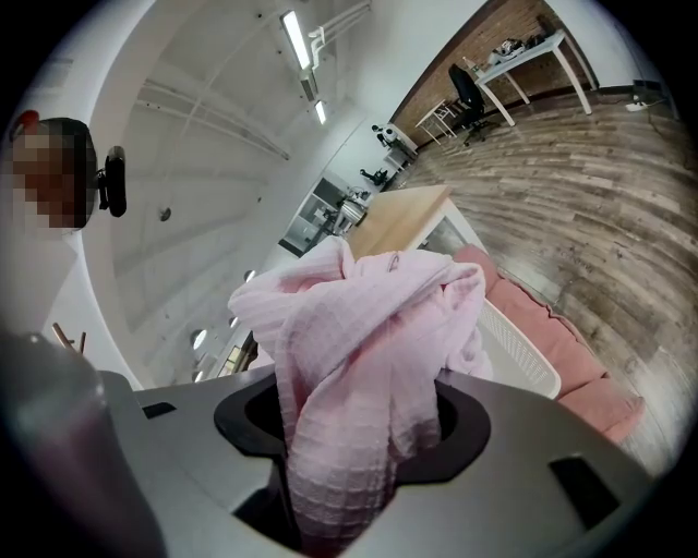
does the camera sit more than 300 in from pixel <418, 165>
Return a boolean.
False

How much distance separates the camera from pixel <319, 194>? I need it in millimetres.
5108 mm

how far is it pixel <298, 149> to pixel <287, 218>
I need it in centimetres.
223.7 cm

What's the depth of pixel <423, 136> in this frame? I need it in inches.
132.4 in

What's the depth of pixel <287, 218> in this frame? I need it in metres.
5.139 m

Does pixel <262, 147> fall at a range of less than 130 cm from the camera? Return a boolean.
False

